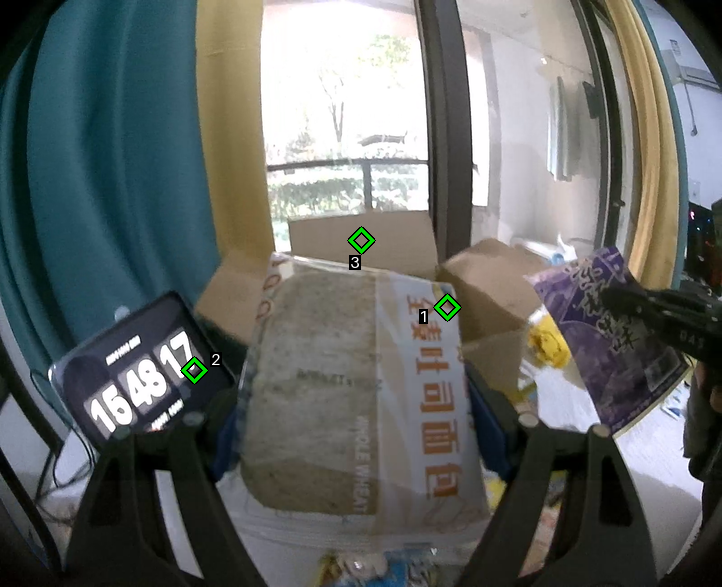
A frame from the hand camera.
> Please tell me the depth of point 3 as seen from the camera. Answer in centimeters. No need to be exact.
47 centimeters.
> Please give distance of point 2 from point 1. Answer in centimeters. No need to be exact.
36 centimeters.
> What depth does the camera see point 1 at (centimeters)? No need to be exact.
12 centimeters.
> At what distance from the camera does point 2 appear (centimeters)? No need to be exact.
33 centimeters.
